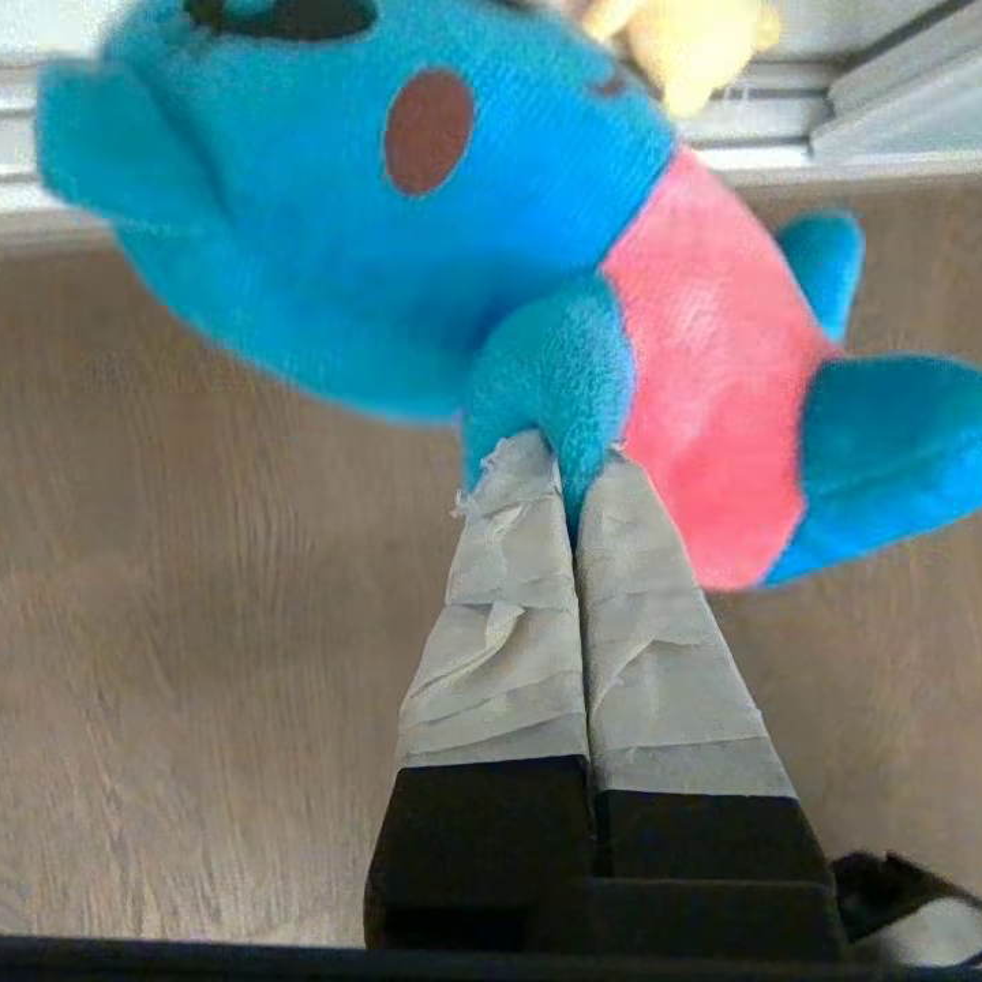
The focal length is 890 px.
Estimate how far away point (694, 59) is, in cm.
67.9
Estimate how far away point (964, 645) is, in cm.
96.8
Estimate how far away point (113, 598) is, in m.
0.672
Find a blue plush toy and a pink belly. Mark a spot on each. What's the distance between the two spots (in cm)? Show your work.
Blue plush toy: at (469, 274), depth ~ 14.9 cm
Pink belly: at (730, 349), depth ~ 15.2 cm
Gap across the image ~ 4.6 cm
Depth gap = 15.2 - 14.9 = 0.3 cm
Distance = sqrt(gap across the image**2 + depth gap**2) = sqrt(4.6**2 + 0.3**2) = 4.6 cm
